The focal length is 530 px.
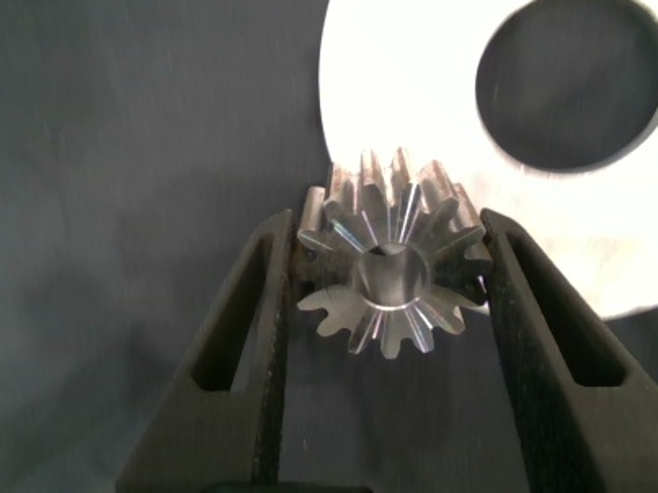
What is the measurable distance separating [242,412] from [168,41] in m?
0.132

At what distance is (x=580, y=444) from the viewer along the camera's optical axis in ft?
0.223

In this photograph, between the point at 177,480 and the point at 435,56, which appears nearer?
the point at 177,480

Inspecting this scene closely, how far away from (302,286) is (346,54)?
70 mm

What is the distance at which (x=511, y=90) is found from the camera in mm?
148

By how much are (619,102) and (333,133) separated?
0.079m

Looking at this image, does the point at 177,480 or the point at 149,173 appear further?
the point at 149,173

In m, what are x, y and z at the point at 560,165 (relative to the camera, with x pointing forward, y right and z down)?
(0.151, 0.067, -0.023)

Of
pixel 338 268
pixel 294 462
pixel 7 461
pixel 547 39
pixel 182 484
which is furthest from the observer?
pixel 7 461

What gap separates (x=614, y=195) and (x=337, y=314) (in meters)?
0.088

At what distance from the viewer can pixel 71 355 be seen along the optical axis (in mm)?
210

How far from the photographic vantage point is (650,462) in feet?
0.210

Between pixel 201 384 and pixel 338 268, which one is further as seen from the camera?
pixel 338 268

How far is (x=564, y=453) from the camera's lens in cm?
7.4

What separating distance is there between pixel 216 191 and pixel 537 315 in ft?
0.389

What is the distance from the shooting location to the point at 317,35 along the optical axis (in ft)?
0.510

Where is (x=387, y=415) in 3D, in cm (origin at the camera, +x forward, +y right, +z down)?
(18.9, 2.1, 6.1)

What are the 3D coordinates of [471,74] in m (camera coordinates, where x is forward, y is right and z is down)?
(0.144, 0.039, -0.047)

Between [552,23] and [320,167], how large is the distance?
0.076 meters

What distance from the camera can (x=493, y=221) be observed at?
4.53 inches

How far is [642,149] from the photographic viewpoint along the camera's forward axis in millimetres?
140

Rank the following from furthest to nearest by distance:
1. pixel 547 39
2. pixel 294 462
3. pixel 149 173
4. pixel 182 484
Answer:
pixel 294 462
pixel 149 173
pixel 547 39
pixel 182 484

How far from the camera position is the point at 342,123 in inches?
6.04
